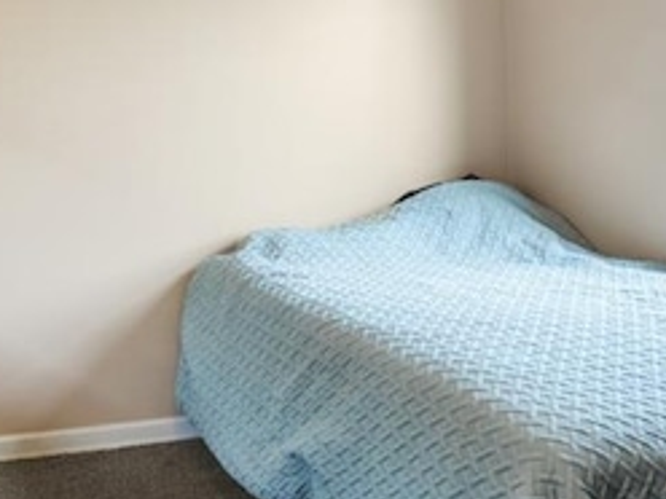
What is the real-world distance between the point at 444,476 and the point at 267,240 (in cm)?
146

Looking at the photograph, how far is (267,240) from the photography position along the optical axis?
10.2 feet

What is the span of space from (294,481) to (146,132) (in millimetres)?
1320

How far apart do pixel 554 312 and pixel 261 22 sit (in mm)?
1482

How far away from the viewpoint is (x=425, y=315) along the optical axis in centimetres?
234

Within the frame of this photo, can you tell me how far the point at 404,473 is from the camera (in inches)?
75.0

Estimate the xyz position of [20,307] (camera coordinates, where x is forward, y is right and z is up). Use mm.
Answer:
(2938, -1060, -194)

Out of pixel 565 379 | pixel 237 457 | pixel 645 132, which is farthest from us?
pixel 645 132

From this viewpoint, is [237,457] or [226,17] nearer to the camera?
[237,457]

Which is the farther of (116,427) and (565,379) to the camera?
(116,427)

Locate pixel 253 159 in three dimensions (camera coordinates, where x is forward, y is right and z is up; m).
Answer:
(3.23, -0.30, 0.33)

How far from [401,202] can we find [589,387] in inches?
63.6

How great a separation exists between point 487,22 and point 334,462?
2.14 metres

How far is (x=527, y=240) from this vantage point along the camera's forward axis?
127 inches

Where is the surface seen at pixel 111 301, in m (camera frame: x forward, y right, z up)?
(3.08, -0.78, -0.18)

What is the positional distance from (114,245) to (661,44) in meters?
1.94

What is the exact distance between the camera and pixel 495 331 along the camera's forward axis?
222 centimetres

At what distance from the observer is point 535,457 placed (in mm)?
1604

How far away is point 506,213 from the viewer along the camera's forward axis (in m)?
3.33

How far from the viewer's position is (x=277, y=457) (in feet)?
7.81

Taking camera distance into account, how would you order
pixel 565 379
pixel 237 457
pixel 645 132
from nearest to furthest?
pixel 565 379 → pixel 237 457 → pixel 645 132

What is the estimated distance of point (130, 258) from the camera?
10.1ft
